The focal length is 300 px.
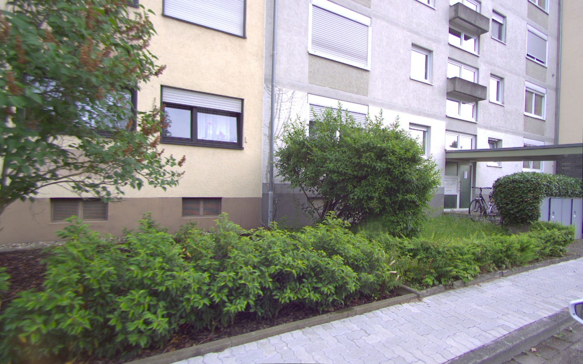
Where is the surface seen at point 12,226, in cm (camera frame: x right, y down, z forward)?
(-513, 74, 547)

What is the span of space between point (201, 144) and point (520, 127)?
15.9 m

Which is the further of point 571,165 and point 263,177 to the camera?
point 571,165

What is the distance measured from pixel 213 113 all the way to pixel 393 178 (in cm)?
485

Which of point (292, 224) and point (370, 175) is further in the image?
point (292, 224)

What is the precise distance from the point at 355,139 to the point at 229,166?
11.5 feet

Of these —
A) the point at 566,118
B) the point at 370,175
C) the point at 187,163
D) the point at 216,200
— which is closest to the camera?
the point at 370,175

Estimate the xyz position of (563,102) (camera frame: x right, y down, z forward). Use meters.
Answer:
(14.88, -4.31, 16.50)

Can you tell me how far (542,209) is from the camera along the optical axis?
282 inches

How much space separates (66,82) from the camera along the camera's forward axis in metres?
1.99

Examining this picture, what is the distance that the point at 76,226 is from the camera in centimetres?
596

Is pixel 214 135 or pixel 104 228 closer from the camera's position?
pixel 104 228

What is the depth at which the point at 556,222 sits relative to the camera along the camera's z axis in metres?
6.35

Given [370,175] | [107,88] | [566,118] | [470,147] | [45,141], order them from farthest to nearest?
[566,118] > [470,147] > [370,175] > [45,141] > [107,88]

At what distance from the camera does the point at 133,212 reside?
643cm

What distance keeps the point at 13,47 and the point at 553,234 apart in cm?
810

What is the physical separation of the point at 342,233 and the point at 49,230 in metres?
5.84

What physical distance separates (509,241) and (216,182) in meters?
6.01

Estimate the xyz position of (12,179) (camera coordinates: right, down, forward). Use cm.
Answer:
(-222, -4, 236)

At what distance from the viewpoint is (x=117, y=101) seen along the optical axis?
8.50 ft

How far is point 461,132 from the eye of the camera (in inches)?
501

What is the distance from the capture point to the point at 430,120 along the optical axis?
1147 centimetres

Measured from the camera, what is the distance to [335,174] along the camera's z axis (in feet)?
18.0
